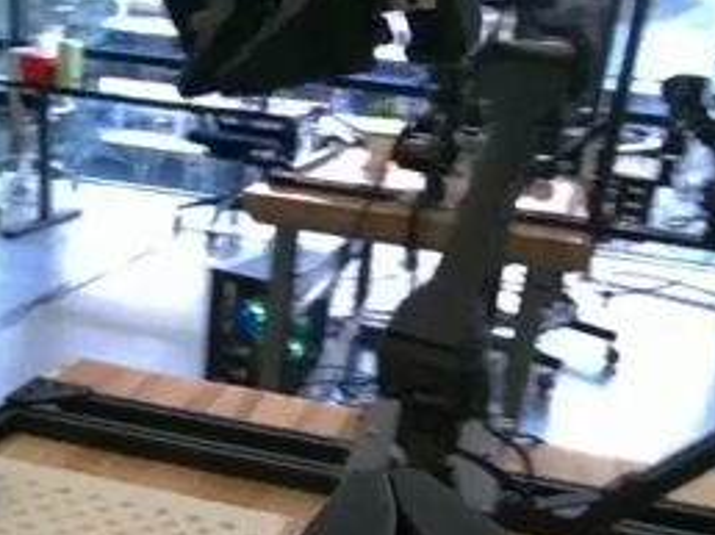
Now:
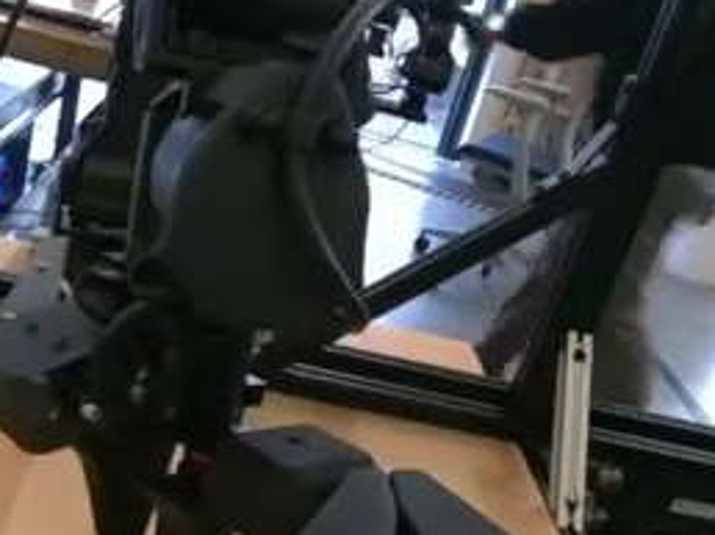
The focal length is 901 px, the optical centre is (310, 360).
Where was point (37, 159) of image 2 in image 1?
[337, 315]
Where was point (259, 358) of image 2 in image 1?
[587, 516]
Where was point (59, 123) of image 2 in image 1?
[357, 281]
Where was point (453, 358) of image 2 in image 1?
out of view
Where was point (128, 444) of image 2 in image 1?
out of view
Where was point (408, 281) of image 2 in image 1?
out of view
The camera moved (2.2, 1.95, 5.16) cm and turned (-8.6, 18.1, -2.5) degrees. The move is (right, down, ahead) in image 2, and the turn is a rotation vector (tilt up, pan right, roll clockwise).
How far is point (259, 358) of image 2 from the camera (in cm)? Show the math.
Same point in image 1: (587, 516)
Lens distortion: small
Corrected for the turn = (587, 516) rotated by (8.6, -18.1, 2.5) degrees = (288, 380)
Shift in x = 288 - 259 = 29 px
Pixels from centre = 288 - 310 = -22 px
Depth = (focal length * move right - pixels from centre * move ahead) / shift = (901 * 2.2 - (-22) * 5.16) / 29 = (1982.2 - (-113.52)) / 29 = 2095.72 / 29 = 72.3 cm
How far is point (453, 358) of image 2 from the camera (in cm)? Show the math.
Same point in image 1: out of view, so can't triangulate
Depth by eye: about 88.6 cm
